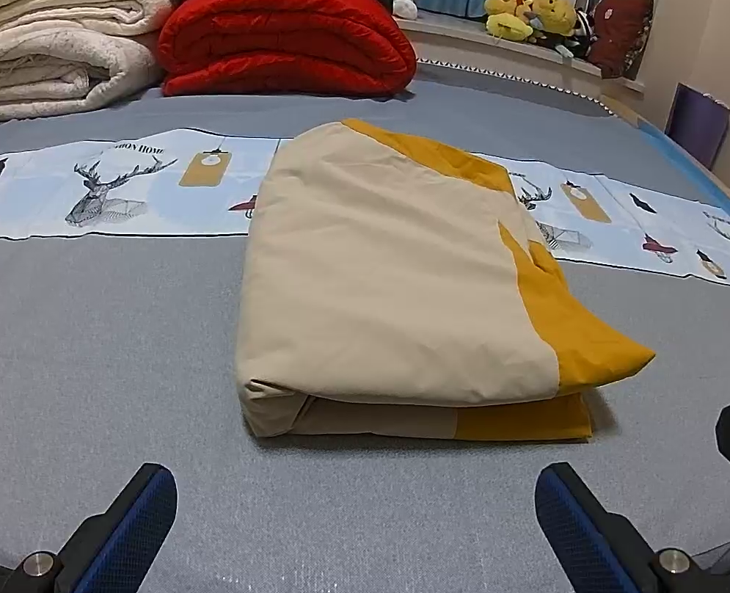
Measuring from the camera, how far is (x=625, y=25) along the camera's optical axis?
118.0 cm

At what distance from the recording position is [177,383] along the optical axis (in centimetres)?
33.0

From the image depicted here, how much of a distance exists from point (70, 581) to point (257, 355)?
0.747 feet

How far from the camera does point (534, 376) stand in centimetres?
28.7

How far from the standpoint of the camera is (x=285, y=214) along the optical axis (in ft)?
1.326

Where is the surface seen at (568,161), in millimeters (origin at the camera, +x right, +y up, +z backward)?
(416, 284, -831)

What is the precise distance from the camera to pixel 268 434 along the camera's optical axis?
0.981 ft

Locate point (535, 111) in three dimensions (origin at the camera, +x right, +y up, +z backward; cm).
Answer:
(45.4, 50.3, -108.1)

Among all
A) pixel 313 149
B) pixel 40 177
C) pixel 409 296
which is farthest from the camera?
pixel 40 177

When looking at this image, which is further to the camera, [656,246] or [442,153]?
[656,246]

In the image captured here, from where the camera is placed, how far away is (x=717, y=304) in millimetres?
528

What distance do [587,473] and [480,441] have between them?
0.310ft

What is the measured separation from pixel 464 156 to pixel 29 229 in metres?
0.562

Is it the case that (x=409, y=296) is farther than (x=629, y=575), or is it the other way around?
(x=409, y=296)

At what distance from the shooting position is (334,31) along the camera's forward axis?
82.6 centimetres

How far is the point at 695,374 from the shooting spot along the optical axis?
406 millimetres

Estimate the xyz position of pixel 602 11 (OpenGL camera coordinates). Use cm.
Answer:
(88.5, 109.3, -127.2)

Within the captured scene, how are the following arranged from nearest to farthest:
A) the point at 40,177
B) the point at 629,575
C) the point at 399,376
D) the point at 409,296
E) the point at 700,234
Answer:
1. the point at 629,575
2. the point at 399,376
3. the point at 409,296
4. the point at 40,177
5. the point at 700,234

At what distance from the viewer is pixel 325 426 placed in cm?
30.2

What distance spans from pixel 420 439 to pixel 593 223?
49.6cm

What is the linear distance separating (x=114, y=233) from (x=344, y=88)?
0.643 m

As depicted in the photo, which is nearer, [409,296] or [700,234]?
[409,296]

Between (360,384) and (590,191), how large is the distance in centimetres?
66.4
